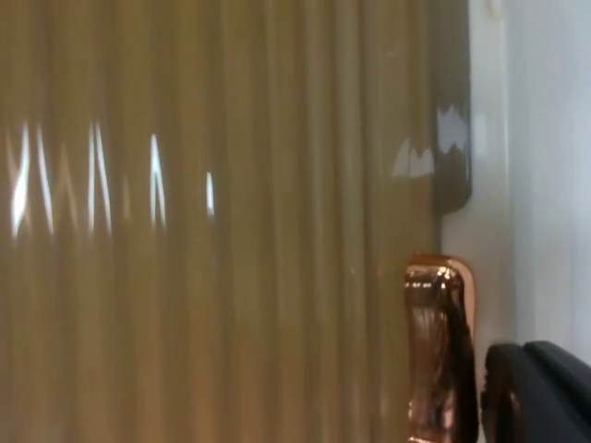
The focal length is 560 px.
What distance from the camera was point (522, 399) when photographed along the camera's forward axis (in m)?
0.093

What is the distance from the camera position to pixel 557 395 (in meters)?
0.093

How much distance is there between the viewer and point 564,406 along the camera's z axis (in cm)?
8.9

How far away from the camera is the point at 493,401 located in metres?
0.113
